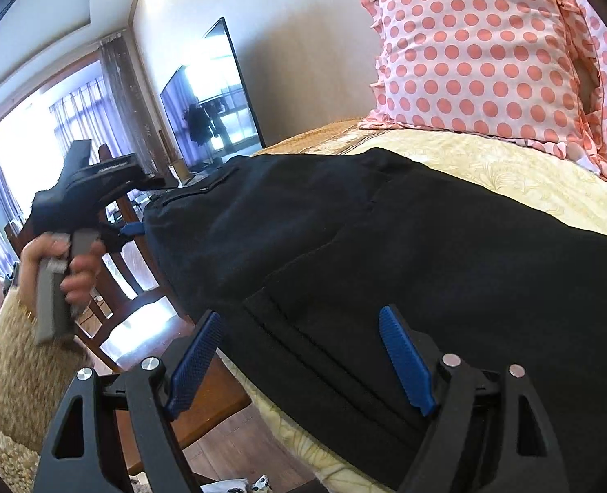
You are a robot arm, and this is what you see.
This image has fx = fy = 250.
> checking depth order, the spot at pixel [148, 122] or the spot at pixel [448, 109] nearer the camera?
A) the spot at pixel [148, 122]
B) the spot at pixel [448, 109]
B
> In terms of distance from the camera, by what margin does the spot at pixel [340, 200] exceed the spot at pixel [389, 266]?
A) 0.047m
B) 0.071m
B
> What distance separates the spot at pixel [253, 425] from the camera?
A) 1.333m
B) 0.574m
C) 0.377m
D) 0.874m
B
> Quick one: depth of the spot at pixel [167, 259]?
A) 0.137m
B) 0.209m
B
